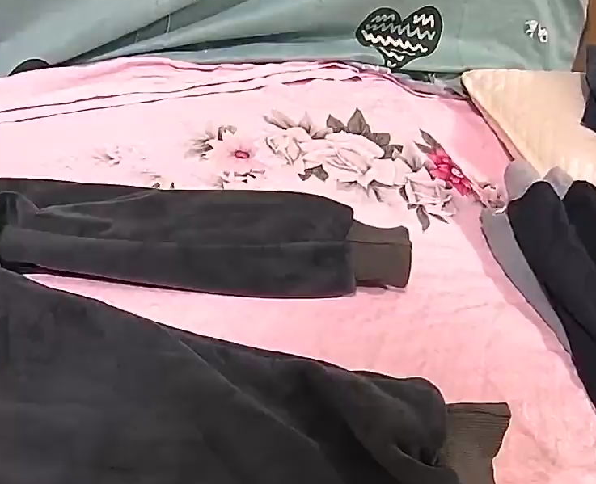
1. Which one is deeper in the image, the point at [319, 78] or the point at [412, 347]?
the point at [319, 78]
2. For this image, determine the depth of the point at [527, 227].
46.1 centimetres
3. Work out how far the point at [468, 385] is from the camera's viewpoint.
35.3 centimetres
4. How far away from the viewer does the point at [221, 183] sit?
48.7 centimetres
5. Which is at less depth: the point at [454, 131] or the point at [219, 256]?
the point at [219, 256]
6. The point at [454, 131] and the point at [527, 227]: distance?
24.2 centimetres
